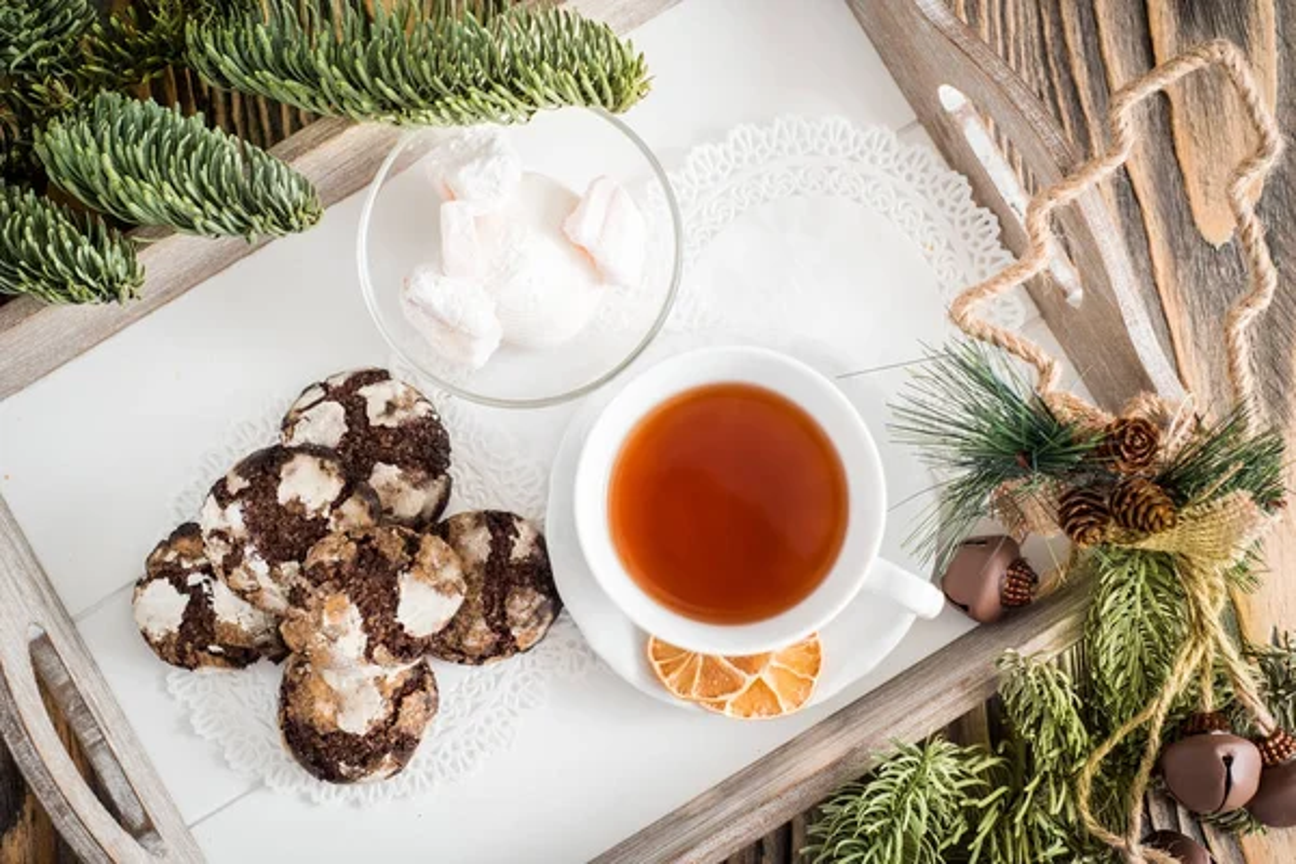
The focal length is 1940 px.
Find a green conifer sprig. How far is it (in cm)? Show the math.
Pixel: (173, 171)
Opposite edges: (39, 135), (320, 212)
Apparent size = √((320 - 39)² + (212 - 135)²) = 291 px
Physical size ≈ 9.3 cm
Distance from the camera = focal length × physical size / apparent size = 1940 × 9.3 / 291 = 62.0 cm
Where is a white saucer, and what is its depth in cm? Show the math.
Pixel: (627, 642)
Opposite edges: (545, 534), (869, 668)
Apparent size = √((869 - 545)² + (668 - 534)²) = 351 px
Physical size ≈ 12.2 cm
Distance from the camera = focal length × physical size / apparent size = 1940 × 12.2 / 351 = 67.4 cm
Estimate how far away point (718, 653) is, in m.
0.65
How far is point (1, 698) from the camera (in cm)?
61.9
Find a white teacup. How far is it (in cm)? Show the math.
Pixel: (860, 502)
Opposite edges: (597, 420), (942, 605)
Apparent size = √((942 - 597)² + (605 - 420)²) = 391 px
Physical size ≈ 13.3 cm
Distance from the camera = focal length × physical size / apparent size = 1940 × 13.3 / 391 = 66.0 cm
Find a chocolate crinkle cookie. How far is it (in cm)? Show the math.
Pixel: (374, 597)
Opposite edges: (284, 631), (461, 564)
Apparent size = √((461 - 284)² + (631 - 564)²) = 189 px
Physical size ≈ 6.4 cm
Distance from the camera = focal length × physical size / apparent size = 1940 × 6.4 / 189 = 65.7 cm
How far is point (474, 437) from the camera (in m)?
0.69
